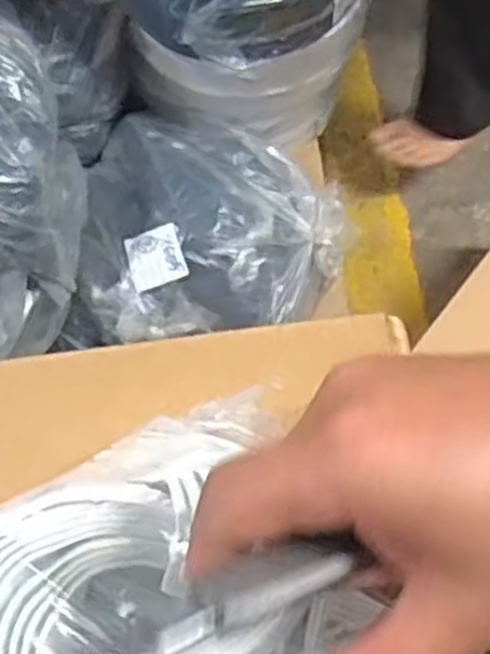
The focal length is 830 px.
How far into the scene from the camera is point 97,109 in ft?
3.52

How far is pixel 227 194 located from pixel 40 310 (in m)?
0.28

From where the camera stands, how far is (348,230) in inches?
44.28

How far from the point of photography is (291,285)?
112.1 cm

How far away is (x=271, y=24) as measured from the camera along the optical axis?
92.7cm

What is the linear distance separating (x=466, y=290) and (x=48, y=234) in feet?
1.88

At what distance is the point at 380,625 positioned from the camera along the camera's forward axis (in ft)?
0.74

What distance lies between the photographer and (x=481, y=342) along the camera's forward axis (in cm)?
114.4

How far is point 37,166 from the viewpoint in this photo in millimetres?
948

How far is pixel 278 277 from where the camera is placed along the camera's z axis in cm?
111.1

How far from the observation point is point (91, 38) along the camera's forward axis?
41.36 inches

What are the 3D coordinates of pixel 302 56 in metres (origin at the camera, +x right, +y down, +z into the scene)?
(0.073, -0.341, 1.013)

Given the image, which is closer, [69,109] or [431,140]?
[69,109]

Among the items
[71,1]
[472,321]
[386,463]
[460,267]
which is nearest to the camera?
[386,463]

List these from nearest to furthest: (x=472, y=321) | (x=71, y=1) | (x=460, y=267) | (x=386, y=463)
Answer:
(x=386, y=463)
(x=71, y=1)
(x=472, y=321)
(x=460, y=267)

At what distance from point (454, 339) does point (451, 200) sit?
0.31 m

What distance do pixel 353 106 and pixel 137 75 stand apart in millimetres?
443

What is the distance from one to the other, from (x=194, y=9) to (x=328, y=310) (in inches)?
18.25

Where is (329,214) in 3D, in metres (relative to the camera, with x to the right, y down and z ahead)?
(0.115, -0.154, 1.113)

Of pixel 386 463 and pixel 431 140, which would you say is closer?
pixel 386 463

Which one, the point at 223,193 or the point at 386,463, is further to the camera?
the point at 223,193

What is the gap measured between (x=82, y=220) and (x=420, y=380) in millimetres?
926

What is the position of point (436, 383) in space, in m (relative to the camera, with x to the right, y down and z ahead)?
(0.052, 0.015, 0.225)
